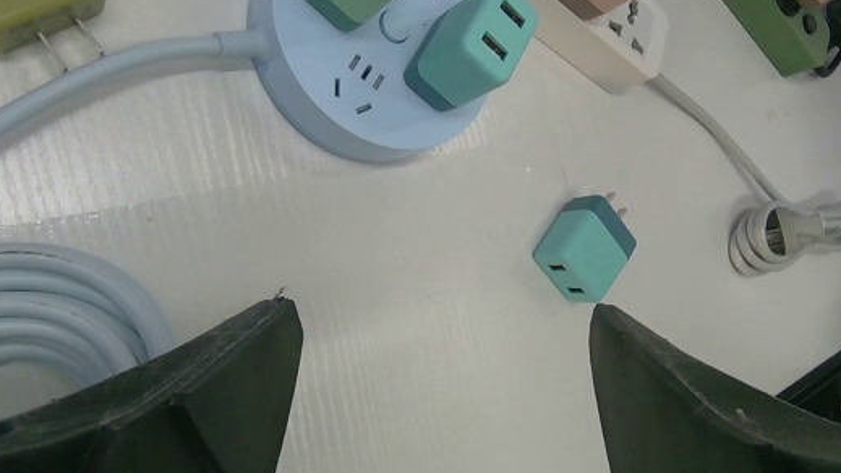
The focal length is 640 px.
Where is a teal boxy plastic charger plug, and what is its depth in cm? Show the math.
Pixel: (589, 243)
Endpoints: (559, 289), (612, 209)
Size in the image = √((612 - 559)² + (289 - 209)²) = 96 px
Actual size ≈ 5.1 cm
Depth = focal length · actual size / size in the image = 640 · 5.1 / 96 = 34.0 cm
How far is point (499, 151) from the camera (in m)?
0.33
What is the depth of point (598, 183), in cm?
37.3
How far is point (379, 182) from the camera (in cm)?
29.1
